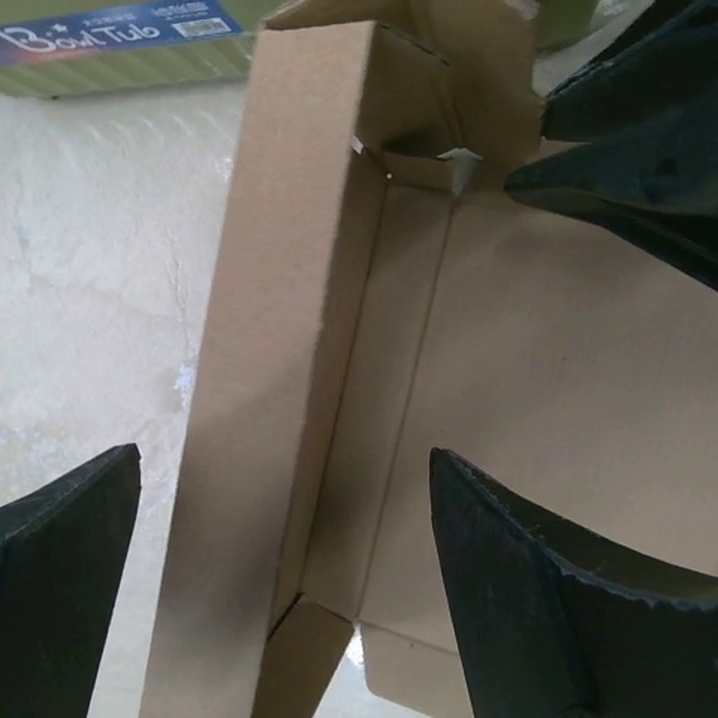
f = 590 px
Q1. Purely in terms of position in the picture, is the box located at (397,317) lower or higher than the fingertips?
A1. Higher

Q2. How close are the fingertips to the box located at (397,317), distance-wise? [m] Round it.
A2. Approx. 0.12 metres

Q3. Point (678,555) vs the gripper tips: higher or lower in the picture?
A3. Lower

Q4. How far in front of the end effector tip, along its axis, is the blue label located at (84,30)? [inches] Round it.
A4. Approx. 5 inches

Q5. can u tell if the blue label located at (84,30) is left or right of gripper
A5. Left

